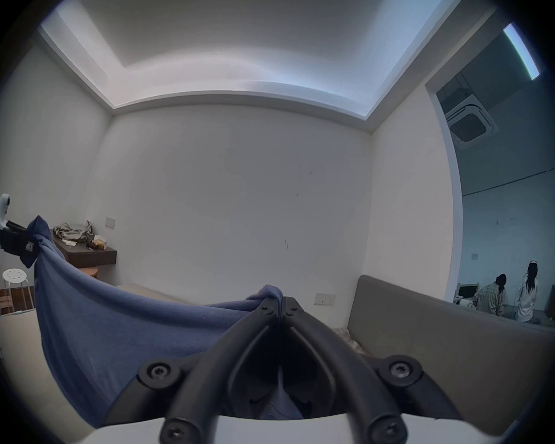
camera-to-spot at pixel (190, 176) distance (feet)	4.4
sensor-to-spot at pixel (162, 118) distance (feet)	4.6
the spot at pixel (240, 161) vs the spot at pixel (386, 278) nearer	spot at pixel (386, 278)
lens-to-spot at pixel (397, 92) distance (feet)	2.9
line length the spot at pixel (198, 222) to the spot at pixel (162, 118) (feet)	4.2
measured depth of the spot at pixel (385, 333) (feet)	2.5
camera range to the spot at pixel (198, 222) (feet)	4.3
